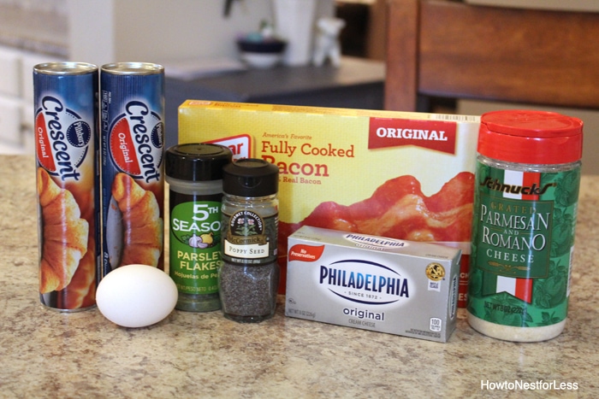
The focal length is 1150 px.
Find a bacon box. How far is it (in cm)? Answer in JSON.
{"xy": [353, 167], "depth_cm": 83.3}
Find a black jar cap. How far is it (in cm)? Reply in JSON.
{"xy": [197, 161], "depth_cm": 78.8}
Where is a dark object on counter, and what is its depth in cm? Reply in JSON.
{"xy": [249, 241], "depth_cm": 78.3}
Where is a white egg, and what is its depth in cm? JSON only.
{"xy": [136, 296], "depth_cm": 77.7}
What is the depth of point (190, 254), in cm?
81.2
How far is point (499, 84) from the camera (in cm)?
107.9
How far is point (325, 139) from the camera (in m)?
0.833
